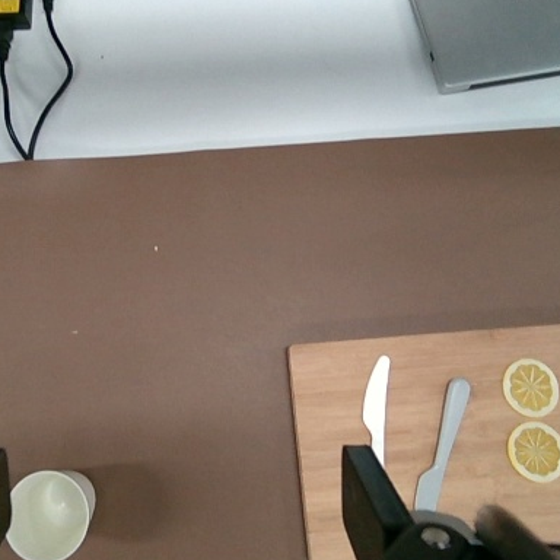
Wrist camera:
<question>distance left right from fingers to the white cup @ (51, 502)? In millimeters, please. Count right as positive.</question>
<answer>-141</answer>
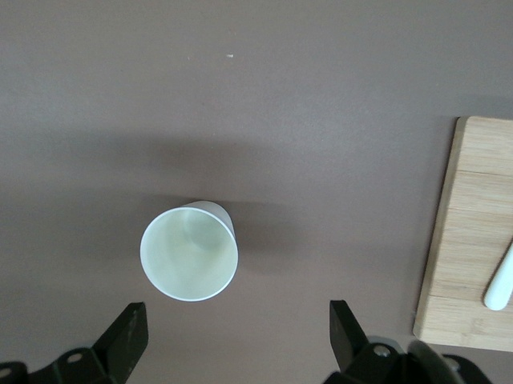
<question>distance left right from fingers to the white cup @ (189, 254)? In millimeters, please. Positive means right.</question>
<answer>-54</answer>
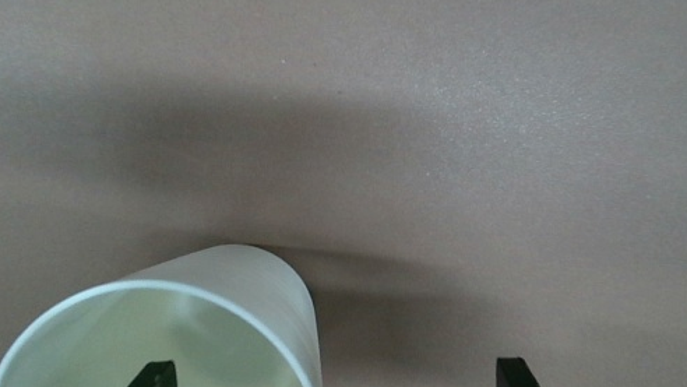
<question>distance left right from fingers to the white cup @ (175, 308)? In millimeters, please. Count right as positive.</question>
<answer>-61</answer>
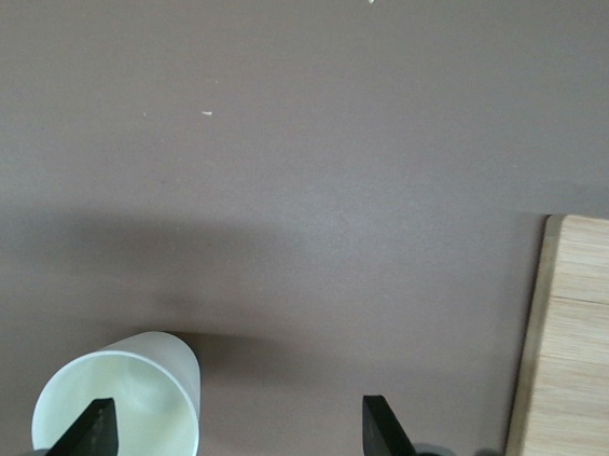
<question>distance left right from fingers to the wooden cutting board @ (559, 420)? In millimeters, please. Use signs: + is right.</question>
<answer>197</answer>
